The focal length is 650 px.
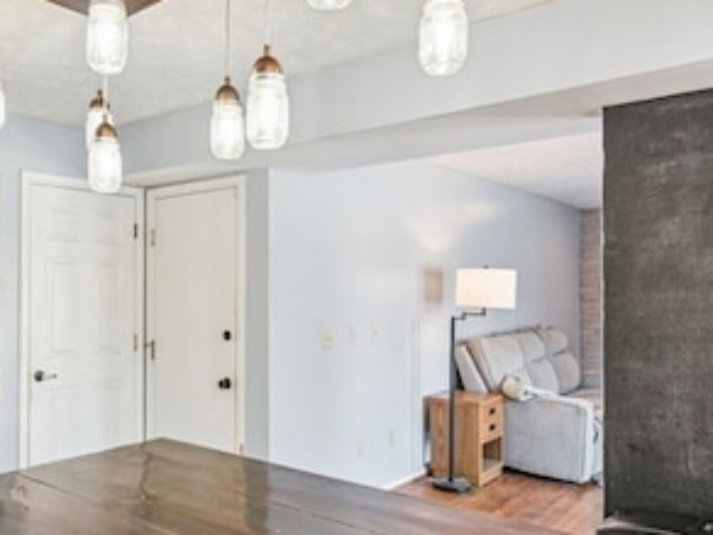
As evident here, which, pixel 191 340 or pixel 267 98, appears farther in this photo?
pixel 191 340

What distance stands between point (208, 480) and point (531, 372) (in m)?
4.69

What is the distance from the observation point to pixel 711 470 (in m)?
2.43

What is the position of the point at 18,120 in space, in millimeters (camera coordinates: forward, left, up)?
(3294, 1863, 809)

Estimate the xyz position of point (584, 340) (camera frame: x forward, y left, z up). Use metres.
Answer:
(8.25, -2.51, -0.89)

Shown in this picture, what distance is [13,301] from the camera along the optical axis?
3230 mm

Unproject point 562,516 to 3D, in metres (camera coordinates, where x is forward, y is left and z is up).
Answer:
(4.46, -1.26, -1.62)

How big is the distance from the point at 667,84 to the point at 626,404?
3.59ft

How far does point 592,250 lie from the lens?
27.3ft

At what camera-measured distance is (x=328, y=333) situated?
4.02m

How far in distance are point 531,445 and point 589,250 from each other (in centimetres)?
362

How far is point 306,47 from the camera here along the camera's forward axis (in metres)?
2.65

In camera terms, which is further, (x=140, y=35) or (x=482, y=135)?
(x=482, y=135)

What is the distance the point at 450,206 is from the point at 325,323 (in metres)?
2.00

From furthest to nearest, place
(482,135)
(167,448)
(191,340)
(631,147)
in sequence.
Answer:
(191,340) → (482,135) → (631,147) → (167,448)

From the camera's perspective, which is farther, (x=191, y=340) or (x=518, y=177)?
(x=518, y=177)

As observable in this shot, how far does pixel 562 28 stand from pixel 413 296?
2.89 m

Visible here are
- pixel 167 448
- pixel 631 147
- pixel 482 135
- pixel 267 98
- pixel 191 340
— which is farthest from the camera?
pixel 191 340

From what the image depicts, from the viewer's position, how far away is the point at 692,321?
97.3 inches

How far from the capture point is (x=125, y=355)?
3826 millimetres

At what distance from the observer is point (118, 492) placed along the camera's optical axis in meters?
1.58

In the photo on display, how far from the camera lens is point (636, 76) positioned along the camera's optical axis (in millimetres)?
2292

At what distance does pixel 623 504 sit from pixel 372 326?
2.19 metres
